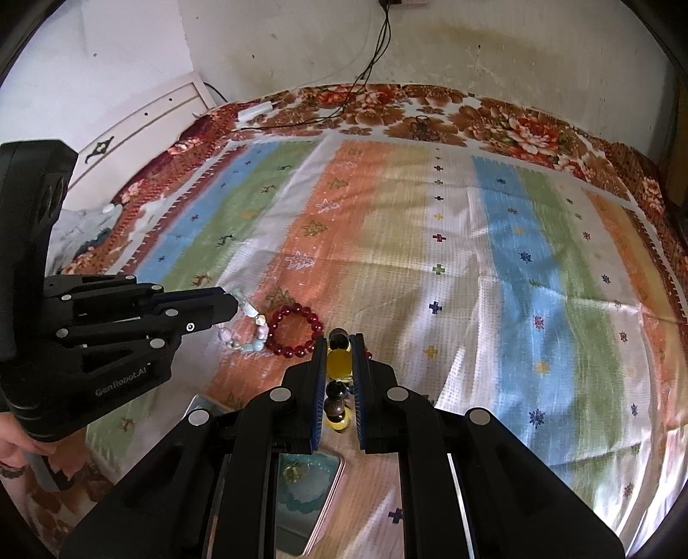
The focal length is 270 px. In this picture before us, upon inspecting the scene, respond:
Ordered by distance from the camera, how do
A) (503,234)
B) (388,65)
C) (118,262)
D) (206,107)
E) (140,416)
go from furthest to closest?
1. (206,107)
2. (388,65)
3. (118,262)
4. (503,234)
5. (140,416)

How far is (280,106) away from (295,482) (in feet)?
3.482

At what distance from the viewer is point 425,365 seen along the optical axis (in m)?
0.251

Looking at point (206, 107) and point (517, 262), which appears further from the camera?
point (206, 107)

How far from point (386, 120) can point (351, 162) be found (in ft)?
0.922

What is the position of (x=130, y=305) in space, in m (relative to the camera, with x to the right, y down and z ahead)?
(-0.123, 0.014, 0.116)

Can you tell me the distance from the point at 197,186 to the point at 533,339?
72.7 centimetres

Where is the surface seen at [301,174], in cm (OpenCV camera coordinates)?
(-8.6, -22.2, 51.3)

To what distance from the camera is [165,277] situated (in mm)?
370

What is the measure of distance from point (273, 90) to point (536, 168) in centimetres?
101.3

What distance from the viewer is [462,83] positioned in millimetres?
643

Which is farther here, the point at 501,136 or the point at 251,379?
the point at 501,136

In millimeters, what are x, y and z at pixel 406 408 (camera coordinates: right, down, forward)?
(18, 37, 69)

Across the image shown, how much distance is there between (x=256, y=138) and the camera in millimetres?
696

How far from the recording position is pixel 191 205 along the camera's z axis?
501 millimetres

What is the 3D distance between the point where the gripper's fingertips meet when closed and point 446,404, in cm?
15.7

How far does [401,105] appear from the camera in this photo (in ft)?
2.283

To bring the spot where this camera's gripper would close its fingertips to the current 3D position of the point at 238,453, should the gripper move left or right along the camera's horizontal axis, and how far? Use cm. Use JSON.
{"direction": "left", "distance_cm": 2.6}

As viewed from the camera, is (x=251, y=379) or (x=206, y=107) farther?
(x=206, y=107)

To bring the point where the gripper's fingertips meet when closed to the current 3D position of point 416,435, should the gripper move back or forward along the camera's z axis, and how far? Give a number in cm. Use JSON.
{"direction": "back", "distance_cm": 7.1}

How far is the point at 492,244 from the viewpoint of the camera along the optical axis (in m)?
0.343

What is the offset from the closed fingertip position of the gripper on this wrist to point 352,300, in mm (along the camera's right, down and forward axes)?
(10, -14, 186)

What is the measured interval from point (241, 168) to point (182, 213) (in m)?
0.187

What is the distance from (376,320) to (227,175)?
51.4 cm

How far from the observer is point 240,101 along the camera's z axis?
892 mm

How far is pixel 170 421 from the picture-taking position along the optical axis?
0.728 feet

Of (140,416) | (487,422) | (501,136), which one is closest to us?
(487,422)
